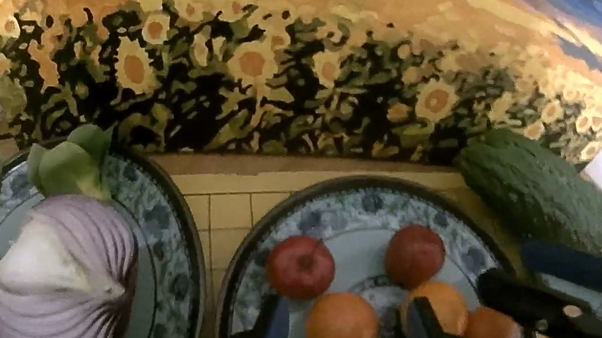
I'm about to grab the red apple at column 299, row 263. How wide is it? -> Approximately 30 millimeters.
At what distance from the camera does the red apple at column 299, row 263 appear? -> Approximately 143 millimeters.
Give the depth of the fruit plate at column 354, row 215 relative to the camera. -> Approximately 192 millimeters.
